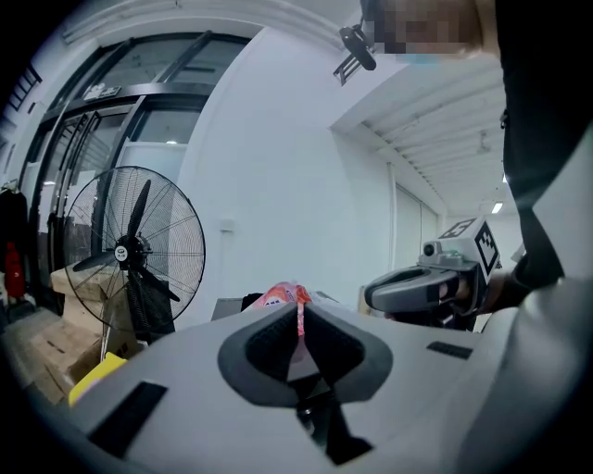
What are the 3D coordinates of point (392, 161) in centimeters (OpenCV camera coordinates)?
(142.4, -114.2, 175.4)

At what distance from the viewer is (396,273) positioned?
0.181 metres

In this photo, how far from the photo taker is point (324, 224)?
1.204 meters

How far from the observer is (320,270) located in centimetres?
118.1

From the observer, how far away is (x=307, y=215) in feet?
3.703

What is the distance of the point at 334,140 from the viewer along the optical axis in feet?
4.176

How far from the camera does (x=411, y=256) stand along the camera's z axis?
7.904 ft

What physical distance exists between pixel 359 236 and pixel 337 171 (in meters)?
0.706

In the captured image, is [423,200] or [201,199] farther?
[423,200]

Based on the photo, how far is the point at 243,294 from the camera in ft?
2.969

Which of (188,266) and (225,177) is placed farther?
(225,177)

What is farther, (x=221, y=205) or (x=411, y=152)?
(x=411, y=152)

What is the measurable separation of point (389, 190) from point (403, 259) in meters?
1.353

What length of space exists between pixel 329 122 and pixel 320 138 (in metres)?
0.305

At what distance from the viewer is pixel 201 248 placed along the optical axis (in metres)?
0.620

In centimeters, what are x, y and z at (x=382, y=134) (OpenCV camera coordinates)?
(111.1, -136.2, 146.3)

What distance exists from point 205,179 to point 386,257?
2.097 metres

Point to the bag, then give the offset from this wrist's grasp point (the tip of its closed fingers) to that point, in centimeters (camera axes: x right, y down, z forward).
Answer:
[281,297], offset (-6.5, 14.3, 31.0)
